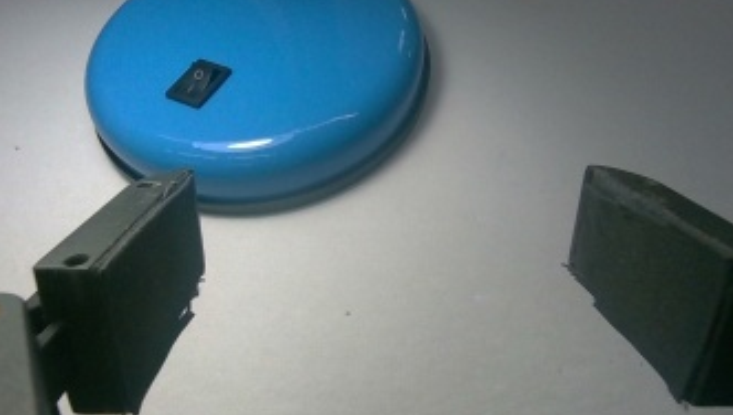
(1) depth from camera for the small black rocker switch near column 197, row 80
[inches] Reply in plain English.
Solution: The camera is separated from the small black rocker switch near column 197, row 80 by 6.8 in.
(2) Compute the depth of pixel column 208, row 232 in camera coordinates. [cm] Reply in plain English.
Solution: In this image, the depth of pixel column 208, row 232 is roughly 16.9 cm.
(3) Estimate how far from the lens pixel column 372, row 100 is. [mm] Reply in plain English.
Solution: In this image, the depth of pixel column 372, row 100 is roughly 170 mm.
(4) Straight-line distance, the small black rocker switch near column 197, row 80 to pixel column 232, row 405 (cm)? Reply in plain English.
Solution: distance from the small black rocker switch near column 197, row 80 to pixel column 232, row 405 is roughly 11.2 cm
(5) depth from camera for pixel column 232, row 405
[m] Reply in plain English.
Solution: The camera is separated from pixel column 232, row 405 by 0.138 m.
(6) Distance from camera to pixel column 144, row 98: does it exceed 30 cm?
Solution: No
